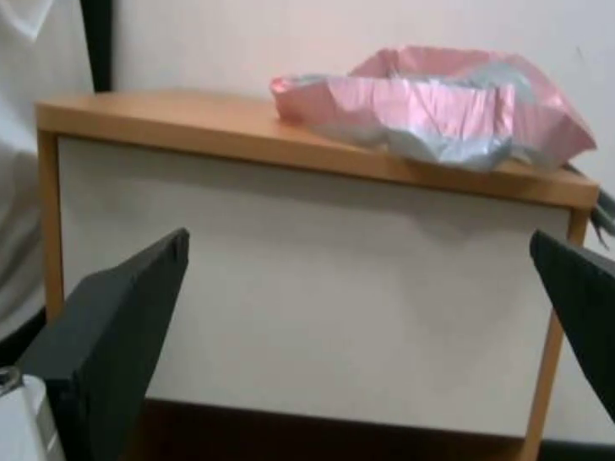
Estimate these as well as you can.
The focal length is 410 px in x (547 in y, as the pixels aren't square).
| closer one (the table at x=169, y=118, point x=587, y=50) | the table at x=169, y=118 |
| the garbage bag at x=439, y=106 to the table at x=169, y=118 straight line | 17 cm |
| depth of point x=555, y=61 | 57 cm |
